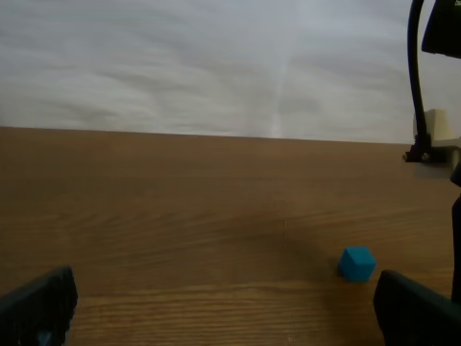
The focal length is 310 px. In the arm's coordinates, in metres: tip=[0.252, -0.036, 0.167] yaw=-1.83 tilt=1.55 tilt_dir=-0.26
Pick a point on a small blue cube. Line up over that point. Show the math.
Small blue cube: at (357, 262)
Spot straight below the gripper: below the image
Offset right in the image ≈ 0.156 m
Offset up in the image ≈ 0.192 m
Image right, in the arm's axes = (cos(yaw), sin(yaw)) = (cos(-1.83), sin(-1.83)) = (-0.256, -0.967)
Image up, in the arm's axes = (-sin(yaw), cos(yaw)) = (0.967, -0.256)
Move = offset right × image right + offset up × image up = 0.156 × (-0.256, -0.967) + 0.192 × (0.967, -0.256) = (0.146, -0.200) m
Target = tip + move = (0.252, -0.036) + (0.146, -0.200) = (0.398, -0.236) m
Length of the move = √(0.146² + (-0.200)²) = 0.248 m
Lined up before moving (within 0.02 m)? 0.248 ≥ 0.02, so no
